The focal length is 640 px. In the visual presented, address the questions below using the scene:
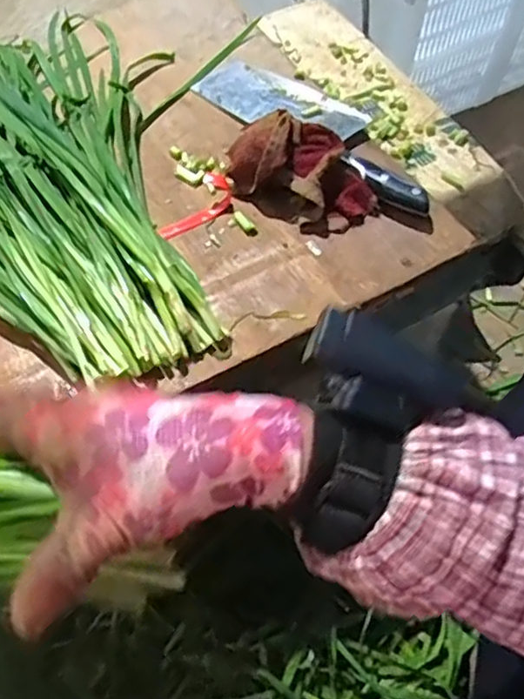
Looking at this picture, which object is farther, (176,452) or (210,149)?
(210,149)

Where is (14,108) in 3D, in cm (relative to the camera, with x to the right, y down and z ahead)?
(-23.8, -23.1, 59.7)

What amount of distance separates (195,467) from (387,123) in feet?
1.612

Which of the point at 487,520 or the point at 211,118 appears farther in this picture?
the point at 211,118

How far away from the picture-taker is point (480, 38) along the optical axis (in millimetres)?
1129

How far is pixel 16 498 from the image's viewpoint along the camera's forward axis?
282 millimetres

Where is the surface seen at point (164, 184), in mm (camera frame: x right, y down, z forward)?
(-90, -152, 583)

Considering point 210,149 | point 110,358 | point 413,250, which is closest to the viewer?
point 110,358

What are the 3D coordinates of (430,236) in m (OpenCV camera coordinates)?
(0.141, -0.095, 0.543)

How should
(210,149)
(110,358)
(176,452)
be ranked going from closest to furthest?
(176,452) → (110,358) → (210,149)

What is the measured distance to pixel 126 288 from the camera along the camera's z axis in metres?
0.487

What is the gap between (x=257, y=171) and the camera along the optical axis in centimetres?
55.2

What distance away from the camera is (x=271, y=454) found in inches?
10.90

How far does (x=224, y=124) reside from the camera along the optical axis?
2.052 feet

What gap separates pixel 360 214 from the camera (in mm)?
555

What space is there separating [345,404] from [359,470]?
0.028 metres

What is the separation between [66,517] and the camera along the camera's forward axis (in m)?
0.272

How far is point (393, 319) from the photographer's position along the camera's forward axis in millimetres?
709

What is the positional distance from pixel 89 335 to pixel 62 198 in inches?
5.70

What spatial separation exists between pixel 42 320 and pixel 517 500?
33.4cm

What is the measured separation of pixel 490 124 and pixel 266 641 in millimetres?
1053

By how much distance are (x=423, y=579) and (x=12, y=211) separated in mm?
411

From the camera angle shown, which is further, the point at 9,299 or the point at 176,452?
the point at 9,299
